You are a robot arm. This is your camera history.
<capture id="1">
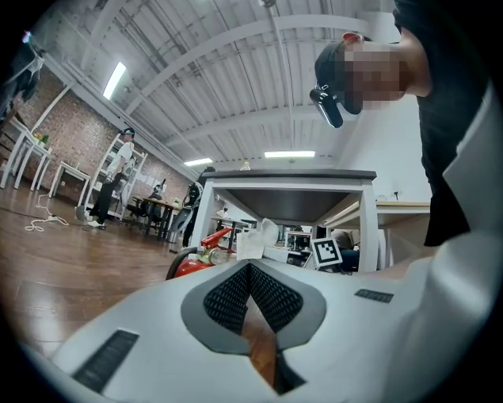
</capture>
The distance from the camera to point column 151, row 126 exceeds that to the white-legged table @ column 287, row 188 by 238 centimeters.
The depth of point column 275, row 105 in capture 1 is 213 centimeters.
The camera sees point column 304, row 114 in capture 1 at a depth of 190 centimeters.
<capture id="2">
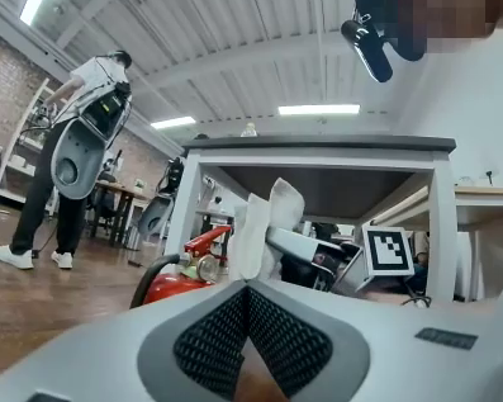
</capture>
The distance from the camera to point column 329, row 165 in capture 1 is 330 centimeters.
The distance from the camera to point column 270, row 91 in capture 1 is 184 centimeters.
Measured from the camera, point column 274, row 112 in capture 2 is 381 centimeters away.
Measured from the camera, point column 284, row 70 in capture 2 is 267 centimeters away.
